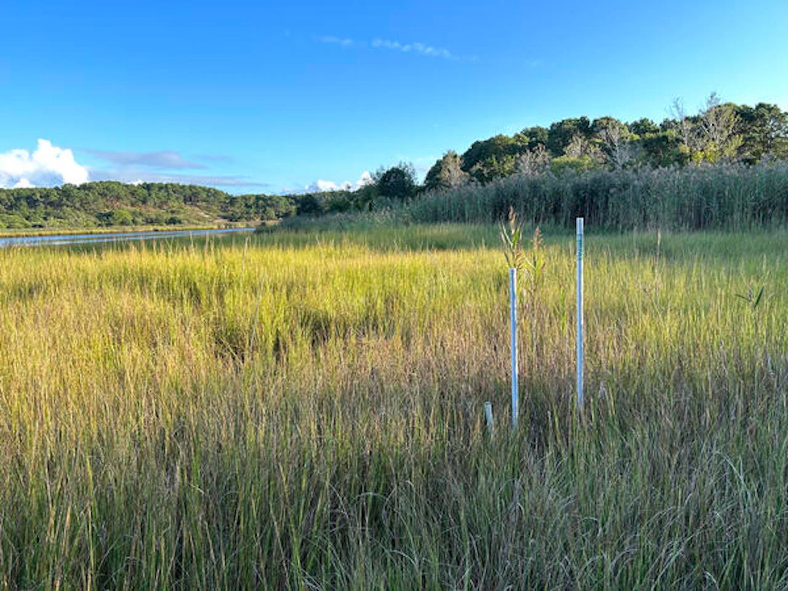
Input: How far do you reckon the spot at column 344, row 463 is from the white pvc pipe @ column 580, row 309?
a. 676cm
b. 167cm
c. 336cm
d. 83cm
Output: b
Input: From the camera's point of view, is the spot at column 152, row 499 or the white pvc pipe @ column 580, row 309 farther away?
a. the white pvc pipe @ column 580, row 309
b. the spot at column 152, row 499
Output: a
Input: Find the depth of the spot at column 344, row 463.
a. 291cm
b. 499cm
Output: a
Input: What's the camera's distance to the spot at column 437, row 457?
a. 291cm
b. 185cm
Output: a
